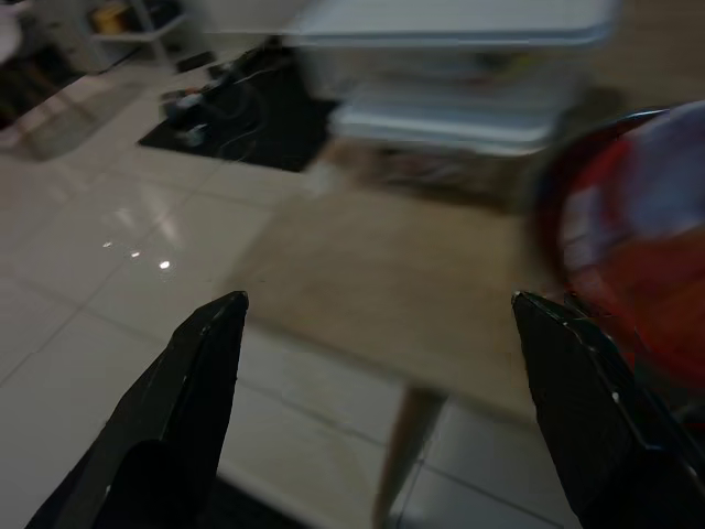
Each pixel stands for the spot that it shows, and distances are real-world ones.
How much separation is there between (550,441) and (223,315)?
69 millimetres

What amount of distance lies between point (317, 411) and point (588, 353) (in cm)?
85.6

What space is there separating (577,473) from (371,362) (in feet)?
0.759

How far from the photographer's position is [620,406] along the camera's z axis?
6.7cm

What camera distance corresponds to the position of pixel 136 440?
0.062 meters

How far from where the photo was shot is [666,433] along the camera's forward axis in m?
0.063

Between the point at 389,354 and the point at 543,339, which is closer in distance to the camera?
the point at 543,339

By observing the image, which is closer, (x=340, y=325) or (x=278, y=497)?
(x=340, y=325)

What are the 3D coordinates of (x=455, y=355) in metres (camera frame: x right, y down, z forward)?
(0.064, 0.059, 0.289)

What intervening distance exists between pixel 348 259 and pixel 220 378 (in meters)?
0.281

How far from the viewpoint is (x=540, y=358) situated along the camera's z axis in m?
0.094

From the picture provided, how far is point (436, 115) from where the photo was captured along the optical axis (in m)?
0.367

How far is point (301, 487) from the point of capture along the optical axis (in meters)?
0.822

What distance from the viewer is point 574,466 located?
78mm

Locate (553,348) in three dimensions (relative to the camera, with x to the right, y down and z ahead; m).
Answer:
(0.039, 0.017, 0.088)

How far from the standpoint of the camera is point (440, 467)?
820 mm
